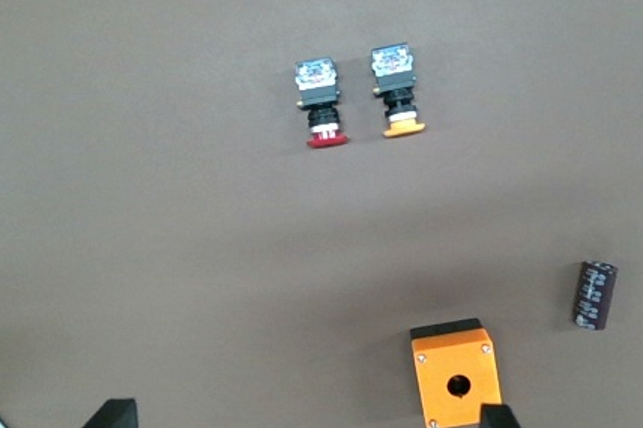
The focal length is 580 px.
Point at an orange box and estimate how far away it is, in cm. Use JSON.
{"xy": [454, 353], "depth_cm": 52.6}
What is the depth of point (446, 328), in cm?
57.9
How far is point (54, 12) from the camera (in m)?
0.552
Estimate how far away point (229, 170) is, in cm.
57.0
